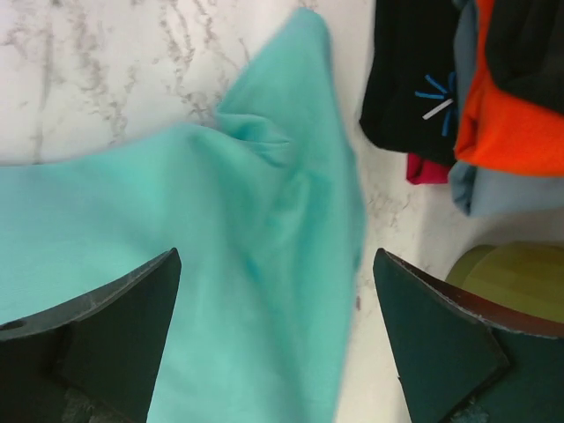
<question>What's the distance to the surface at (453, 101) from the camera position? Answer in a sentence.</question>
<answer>From the viewpoint of this photo, the surface at (453, 101) is 24.1 centimeters away.</answer>
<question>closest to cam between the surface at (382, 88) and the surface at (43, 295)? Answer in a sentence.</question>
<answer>Between the surface at (382, 88) and the surface at (43, 295), the one closer to the camera is the surface at (43, 295).</answer>
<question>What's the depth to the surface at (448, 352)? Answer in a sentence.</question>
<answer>The surface at (448, 352) is at a depth of 8.5 centimeters.</answer>
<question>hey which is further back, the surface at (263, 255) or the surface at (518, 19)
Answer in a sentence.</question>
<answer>Of the surface at (263, 255) and the surface at (518, 19), the one with the larger depth is the surface at (263, 255).</answer>
